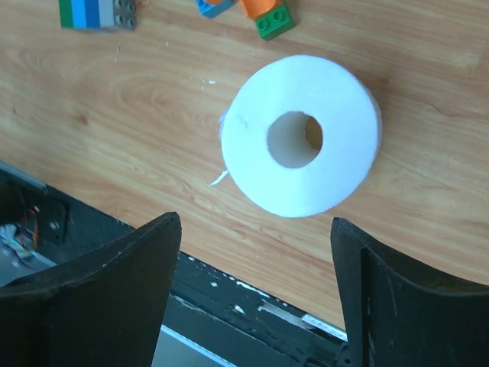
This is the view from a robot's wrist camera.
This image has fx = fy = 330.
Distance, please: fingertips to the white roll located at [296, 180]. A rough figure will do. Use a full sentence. The gap from the gripper tips to the white roll is around 8 centimetres.
